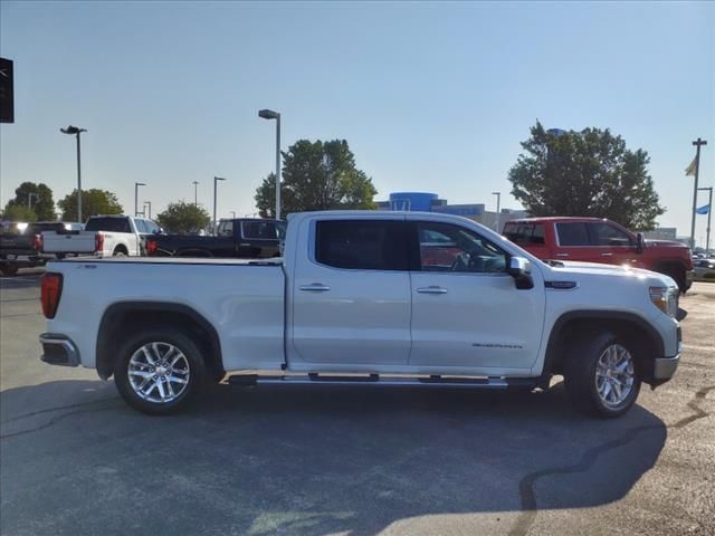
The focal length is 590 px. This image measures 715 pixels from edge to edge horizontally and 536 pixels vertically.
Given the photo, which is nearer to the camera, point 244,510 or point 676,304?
point 244,510

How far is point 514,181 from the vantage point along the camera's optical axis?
110ft

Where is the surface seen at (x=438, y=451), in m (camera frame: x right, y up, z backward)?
(0.63, -1.42, -4.54)

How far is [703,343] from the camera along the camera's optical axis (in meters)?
9.09

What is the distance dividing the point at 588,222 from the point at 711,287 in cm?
1034

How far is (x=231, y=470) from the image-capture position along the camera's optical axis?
4180 mm

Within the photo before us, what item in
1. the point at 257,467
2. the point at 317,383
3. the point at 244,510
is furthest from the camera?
the point at 317,383

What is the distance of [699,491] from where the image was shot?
3.87 metres

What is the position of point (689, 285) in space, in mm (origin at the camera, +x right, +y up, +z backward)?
(7754, -404, -13688)

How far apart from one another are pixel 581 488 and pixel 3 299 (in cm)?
1346

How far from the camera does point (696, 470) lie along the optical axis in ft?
13.8

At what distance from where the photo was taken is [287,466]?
4.26 meters

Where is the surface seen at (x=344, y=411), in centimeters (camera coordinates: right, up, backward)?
(-12, -137, -559)

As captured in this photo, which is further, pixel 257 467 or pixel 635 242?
pixel 635 242

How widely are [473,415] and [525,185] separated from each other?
29.4 m

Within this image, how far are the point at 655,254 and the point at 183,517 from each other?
12556 mm

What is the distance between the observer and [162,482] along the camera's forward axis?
399cm

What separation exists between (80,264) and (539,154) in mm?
31003

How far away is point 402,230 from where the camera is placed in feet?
17.7

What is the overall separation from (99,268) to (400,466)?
3.21 m

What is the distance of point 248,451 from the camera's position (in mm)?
4547

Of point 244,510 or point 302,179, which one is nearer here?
point 244,510

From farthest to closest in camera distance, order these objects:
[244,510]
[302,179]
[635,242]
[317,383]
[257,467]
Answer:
[302,179] > [635,242] > [317,383] > [257,467] > [244,510]
